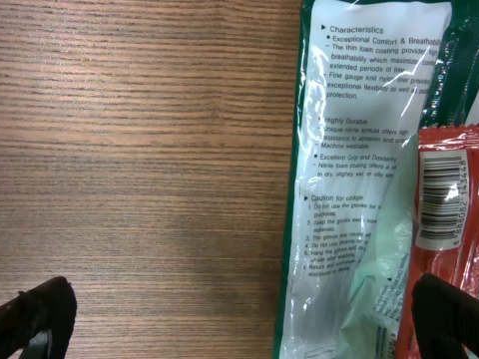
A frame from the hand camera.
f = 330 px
If the red packet seen at x=459, y=175 were removed, would the number of items to the left of the gripper, from the camera's view, go down?
a: yes
b: no

b

If you covered the right half of this photo with your hand, would most of the red packet seen at x=459, y=175 still be visible?
a: no
b: yes

a

